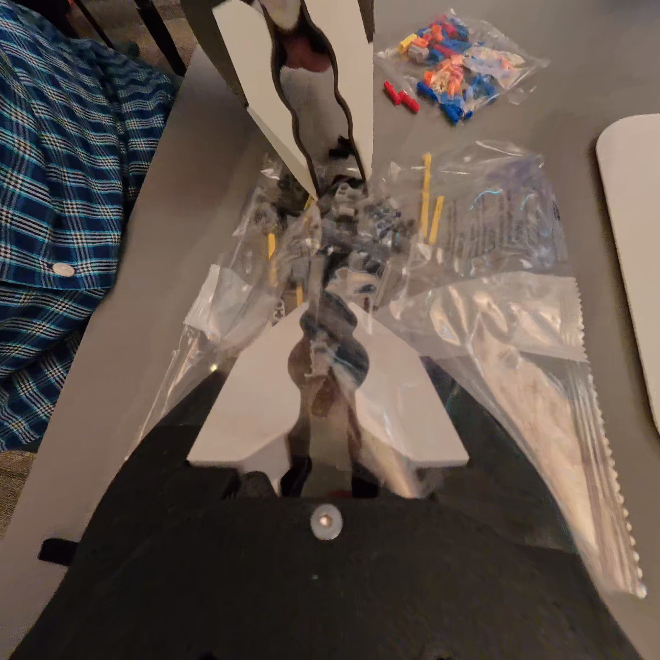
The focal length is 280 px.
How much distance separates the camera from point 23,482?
91.8 cm.
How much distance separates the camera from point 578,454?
13.1 cm.
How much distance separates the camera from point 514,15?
23.6 cm.
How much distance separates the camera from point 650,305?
15.2 cm.
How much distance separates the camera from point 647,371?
14.3 cm.
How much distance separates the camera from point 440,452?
6.5 cm.
